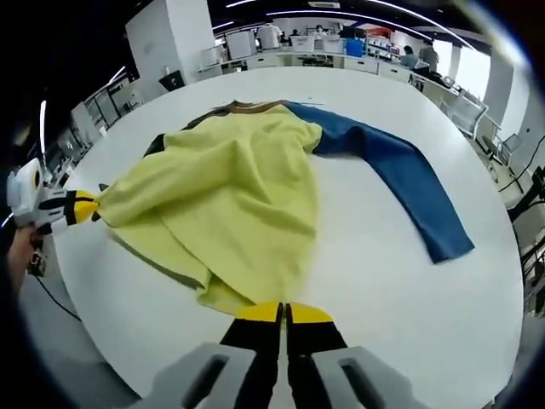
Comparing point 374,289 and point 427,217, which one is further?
point 427,217

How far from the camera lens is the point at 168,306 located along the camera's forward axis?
133 millimetres

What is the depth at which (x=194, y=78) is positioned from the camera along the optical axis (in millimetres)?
1788

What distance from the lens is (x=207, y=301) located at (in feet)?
0.441

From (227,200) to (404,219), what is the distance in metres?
0.193

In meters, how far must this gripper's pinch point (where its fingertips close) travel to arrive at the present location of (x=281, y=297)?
0.012

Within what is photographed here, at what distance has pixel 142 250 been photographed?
0.166m

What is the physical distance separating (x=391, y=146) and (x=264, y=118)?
22.1 centimetres

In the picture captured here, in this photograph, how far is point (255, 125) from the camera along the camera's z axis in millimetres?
271

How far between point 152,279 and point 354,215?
0.224 meters

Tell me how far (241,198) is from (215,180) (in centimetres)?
4.0

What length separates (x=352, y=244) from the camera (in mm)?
153

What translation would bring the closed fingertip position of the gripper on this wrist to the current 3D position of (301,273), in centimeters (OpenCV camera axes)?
(0.5, -1.1, 1.2)

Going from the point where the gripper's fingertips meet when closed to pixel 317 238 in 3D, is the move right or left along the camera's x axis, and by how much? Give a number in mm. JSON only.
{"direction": "right", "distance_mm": 21}

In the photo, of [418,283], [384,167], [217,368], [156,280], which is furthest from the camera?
[384,167]

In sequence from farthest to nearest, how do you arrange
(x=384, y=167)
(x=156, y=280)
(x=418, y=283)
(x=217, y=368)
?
(x=384, y=167), (x=156, y=280), (x=418, y=283), (x=217, y=368)

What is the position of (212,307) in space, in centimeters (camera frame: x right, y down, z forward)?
(-5.8, 7.4, 13.1)

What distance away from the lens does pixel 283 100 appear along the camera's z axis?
1.077ft

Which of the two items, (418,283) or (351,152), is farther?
(351,152)

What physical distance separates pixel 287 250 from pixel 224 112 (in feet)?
1.171

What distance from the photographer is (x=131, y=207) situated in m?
0.177

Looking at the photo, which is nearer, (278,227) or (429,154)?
(278,227)

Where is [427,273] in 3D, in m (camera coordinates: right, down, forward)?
(0.140, 0.052, 0.125)

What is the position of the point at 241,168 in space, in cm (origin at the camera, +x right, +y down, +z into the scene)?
(-4.3, -5.5, 18.6)

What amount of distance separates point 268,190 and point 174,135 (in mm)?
242

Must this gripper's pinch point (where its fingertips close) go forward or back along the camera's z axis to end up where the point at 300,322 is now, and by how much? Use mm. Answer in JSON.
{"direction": "back", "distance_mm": 45}

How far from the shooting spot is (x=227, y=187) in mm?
197
